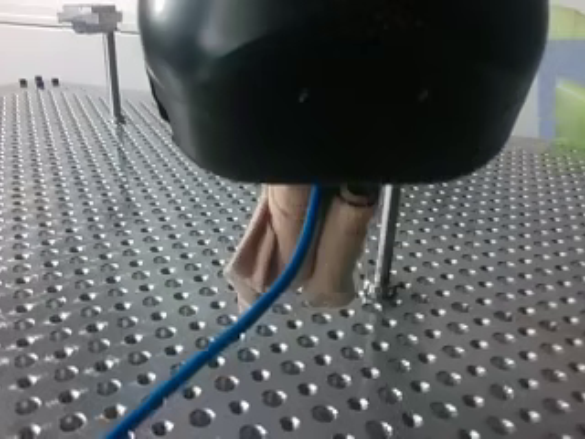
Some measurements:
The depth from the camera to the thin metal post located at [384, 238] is 10.8 in.
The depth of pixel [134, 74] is 48.9 in.
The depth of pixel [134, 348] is 9.2 in.
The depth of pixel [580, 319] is 10.7 in.
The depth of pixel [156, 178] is 17.4 in.
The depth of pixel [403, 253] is 13.1 in.
